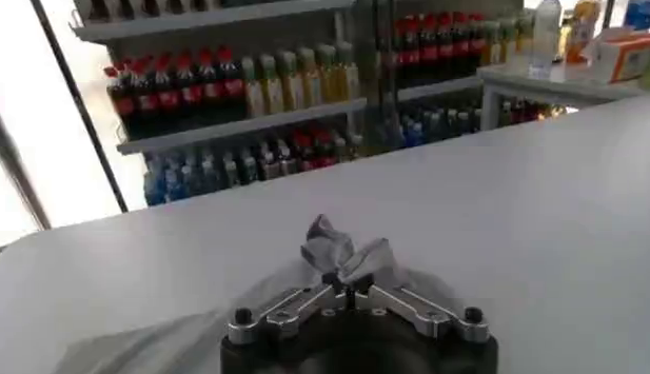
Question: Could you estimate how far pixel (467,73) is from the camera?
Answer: 1408 mm

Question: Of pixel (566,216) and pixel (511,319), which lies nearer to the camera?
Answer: Pixel (511,319)

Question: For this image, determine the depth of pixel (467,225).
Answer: 380 mm

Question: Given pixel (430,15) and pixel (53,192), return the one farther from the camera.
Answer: Pixel (53,192)

